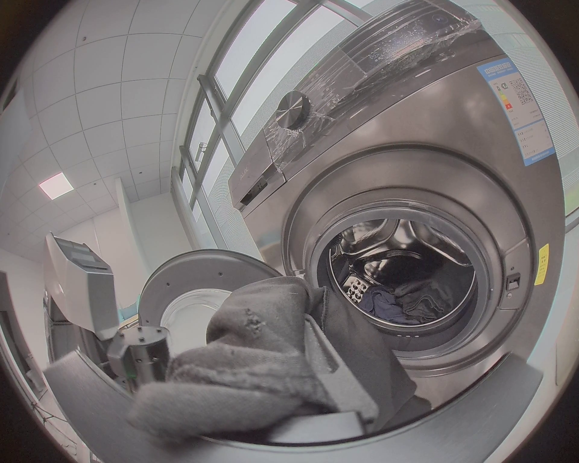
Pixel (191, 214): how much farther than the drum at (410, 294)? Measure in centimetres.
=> approximately 259.1 centimetres
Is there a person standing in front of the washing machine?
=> No, nobody can be seen there.
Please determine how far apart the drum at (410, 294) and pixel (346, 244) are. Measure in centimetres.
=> approximately 30.3 centimetres
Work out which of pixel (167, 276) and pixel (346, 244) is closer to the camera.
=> pixel (167, 276)
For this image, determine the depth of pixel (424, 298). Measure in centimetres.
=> approximately 25.9 centimetres
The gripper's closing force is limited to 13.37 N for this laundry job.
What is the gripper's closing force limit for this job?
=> 13.37 N
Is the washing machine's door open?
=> Yes, the door is swung open.
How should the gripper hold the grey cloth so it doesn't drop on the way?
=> Grip a thick bunched fold firmly
